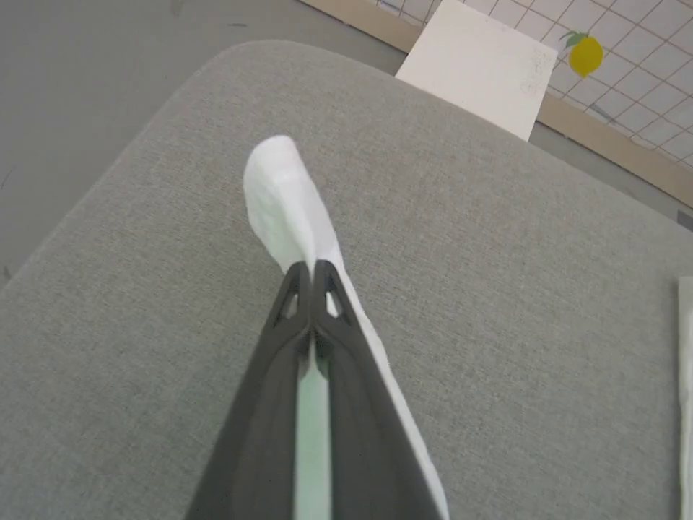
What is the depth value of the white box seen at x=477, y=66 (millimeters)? 598 millimeters
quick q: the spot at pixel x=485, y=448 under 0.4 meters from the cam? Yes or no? Yes
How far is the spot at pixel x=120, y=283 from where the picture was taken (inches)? 7.3 inches
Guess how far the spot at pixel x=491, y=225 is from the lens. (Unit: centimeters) 24.2 centimeters
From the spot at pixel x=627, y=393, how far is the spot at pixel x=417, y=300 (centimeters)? 12.5 centimeters
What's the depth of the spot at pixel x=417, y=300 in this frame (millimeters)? 213 millimeters
